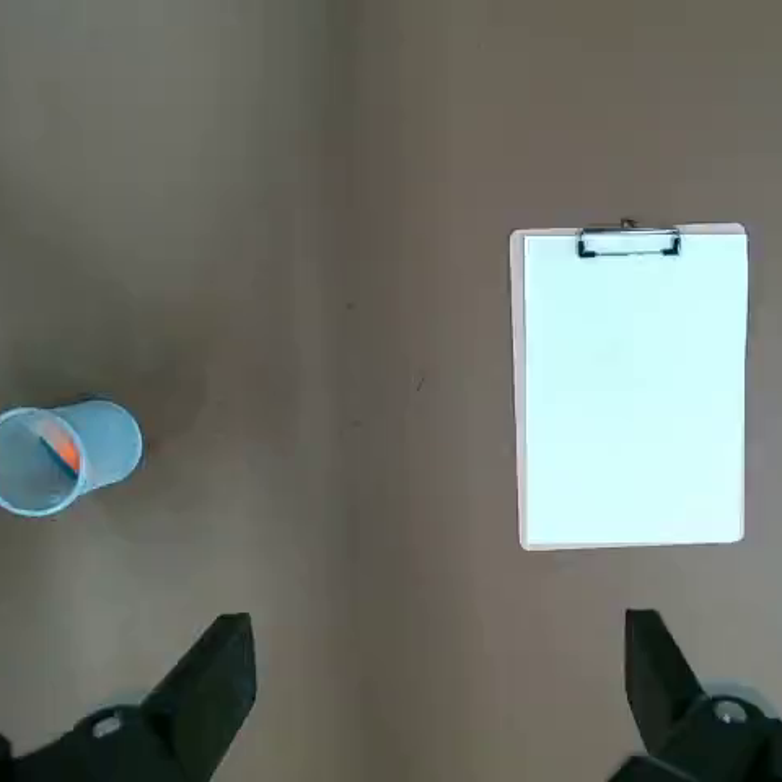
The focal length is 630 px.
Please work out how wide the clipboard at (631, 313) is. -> 0.220 m.
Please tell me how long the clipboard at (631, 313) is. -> 0.313 m.
